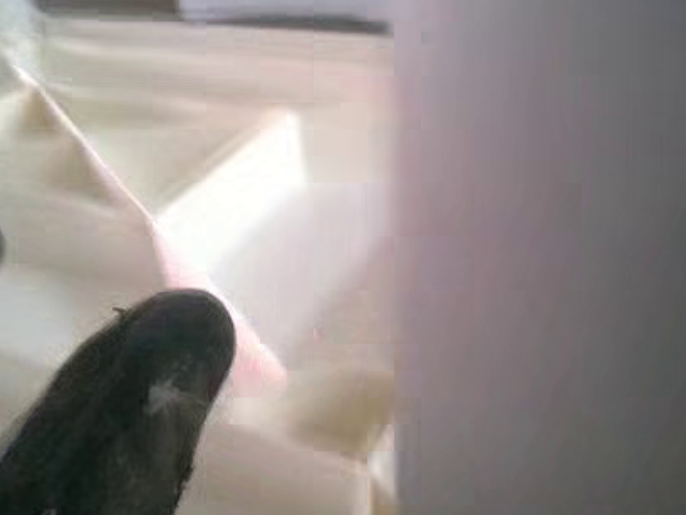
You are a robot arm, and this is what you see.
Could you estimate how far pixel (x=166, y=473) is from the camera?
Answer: Maybe 7.7 centimetres.
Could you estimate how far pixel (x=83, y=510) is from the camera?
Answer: Maybe 6.3 centimetres.
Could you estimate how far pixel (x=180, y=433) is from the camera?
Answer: Maybe 8.2 centimetres.
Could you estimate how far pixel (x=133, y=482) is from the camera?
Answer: Maybe 7.0 centimetres.
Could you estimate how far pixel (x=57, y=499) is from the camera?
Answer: Maybe 6.2 centimetres.
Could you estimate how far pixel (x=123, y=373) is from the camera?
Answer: Maybe 7.5 centimetres.
